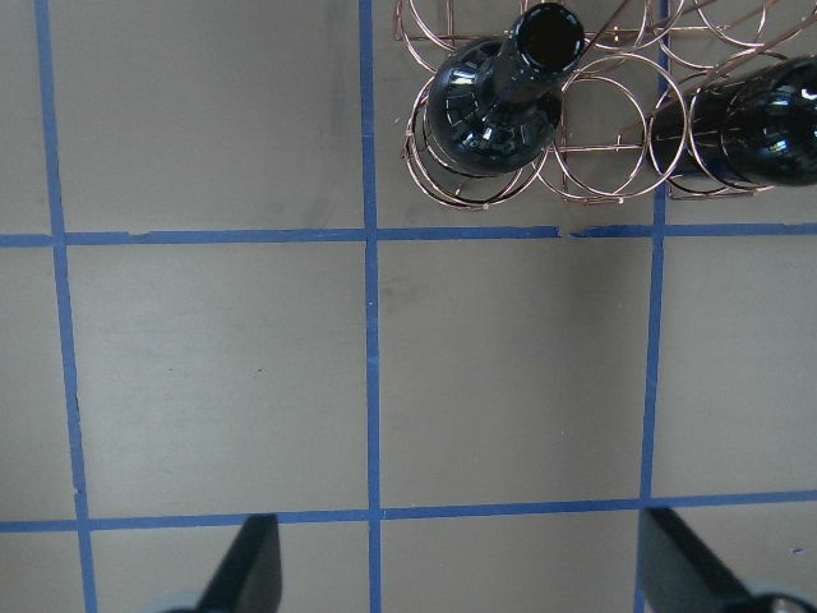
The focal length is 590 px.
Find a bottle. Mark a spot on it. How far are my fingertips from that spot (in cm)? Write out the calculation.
Where the fingertips would meet: at (456, 524), depth ≈ 16.0 cm
Bottle: at (494, 95), depth ≈ 27.1 cm
Ahead = object depth - fingertip depth = 27.1 - 16.0 = 11.1 cm
Right of the fingertips ≈ 2.5 cm
Down from the fingertips ≈ -15.5 cm
Distance = sqrt(ahead^2 + right^2 + down^2) = sqrt(11.1^2 + 2.5^2 + (-15.5)^2) = 19.2 cm
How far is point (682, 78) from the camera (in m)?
0.467
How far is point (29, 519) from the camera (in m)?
0.491
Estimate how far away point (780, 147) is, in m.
0.316
